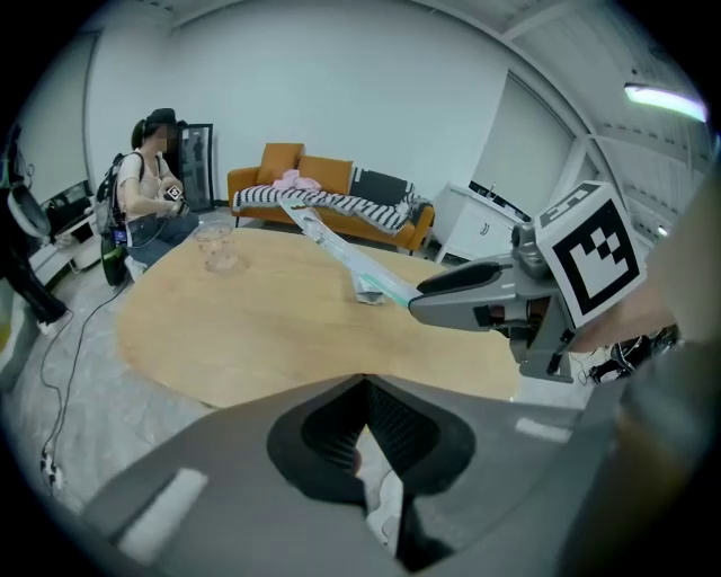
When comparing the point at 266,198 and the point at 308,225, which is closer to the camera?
the point at 308,225

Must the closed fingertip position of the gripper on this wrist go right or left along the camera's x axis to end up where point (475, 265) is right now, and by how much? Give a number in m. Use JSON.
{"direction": "right", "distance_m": 0.114}

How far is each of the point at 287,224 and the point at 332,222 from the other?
2.103 ft

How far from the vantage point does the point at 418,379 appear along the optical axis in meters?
0.254

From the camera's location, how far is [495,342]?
1.186 ft

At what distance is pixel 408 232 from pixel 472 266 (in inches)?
48.49

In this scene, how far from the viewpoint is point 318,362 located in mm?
237

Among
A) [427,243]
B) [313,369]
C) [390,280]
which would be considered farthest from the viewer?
[427,243]

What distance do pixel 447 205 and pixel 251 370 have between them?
1.996 meters

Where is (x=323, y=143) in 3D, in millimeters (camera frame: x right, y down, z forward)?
(-397, -1455, 1365)

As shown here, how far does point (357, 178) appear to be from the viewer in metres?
1.534

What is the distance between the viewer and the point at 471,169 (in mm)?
1455

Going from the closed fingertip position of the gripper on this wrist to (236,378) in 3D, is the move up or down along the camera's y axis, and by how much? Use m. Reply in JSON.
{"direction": "down", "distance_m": 0.064}

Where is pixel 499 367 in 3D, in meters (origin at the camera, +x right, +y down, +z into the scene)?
(0.301, 0.172, 0.304)

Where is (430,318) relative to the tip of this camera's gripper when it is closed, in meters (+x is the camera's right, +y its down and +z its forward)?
(0.055, -0.027, 0.046)

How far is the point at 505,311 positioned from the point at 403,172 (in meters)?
1.921

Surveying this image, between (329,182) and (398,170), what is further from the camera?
(398,170)

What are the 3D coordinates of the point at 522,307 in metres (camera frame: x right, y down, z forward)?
(0.113, 0.012, 0.097)

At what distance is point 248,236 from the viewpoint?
0.450m

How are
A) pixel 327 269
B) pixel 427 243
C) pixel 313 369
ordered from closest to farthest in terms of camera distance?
pixel 313 369
pixel 327 269
pixel 427 243

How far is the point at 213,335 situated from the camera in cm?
21.5

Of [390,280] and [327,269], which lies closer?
[390,280]

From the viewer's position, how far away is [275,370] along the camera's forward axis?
0.689 feet

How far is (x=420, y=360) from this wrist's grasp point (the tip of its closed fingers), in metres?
0.207

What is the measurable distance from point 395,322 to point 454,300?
0.689 ft

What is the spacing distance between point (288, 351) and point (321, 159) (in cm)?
174.8

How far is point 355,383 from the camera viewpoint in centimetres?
9.3
